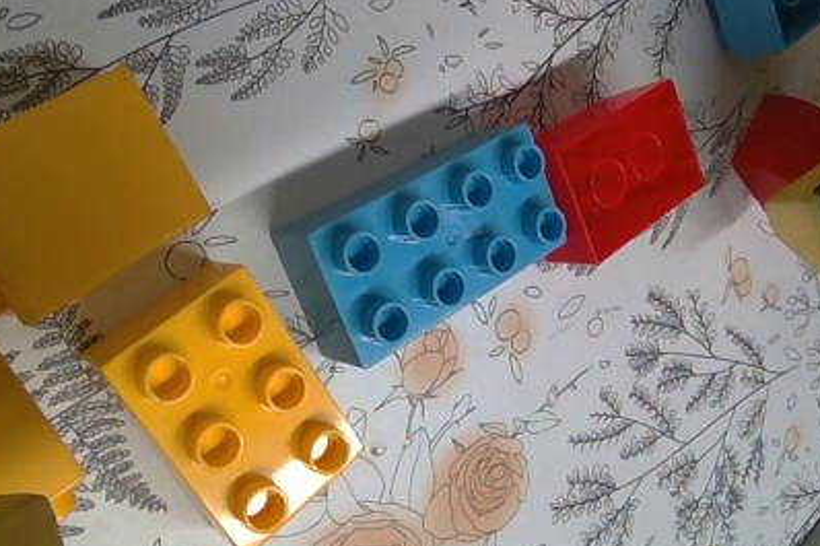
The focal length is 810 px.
> If the photo is revealed on screen with a downward wipe, which of the small red brick located at (623, 169) or the orange brick located at (233, 404) shows up first?
the small red brick
> Which way does the orange brick located at (233, 404) travel if it's shoved outward, away from the photo's middle, left or right?
left
> Starting at the middle of the photo, does the path to the orange brick located at (233, 404) head towards or away from the left border?
towards
> Does nudging the blue brick located at (427, 242) on its right side, as the camera sees it, move it farther or closer, relative to the small red brick located at (623, 169)?
farther
> From the camera's view, the blue brick located at (427, 242) is on which side of the small red brick located at (623, 169): left or right?
left
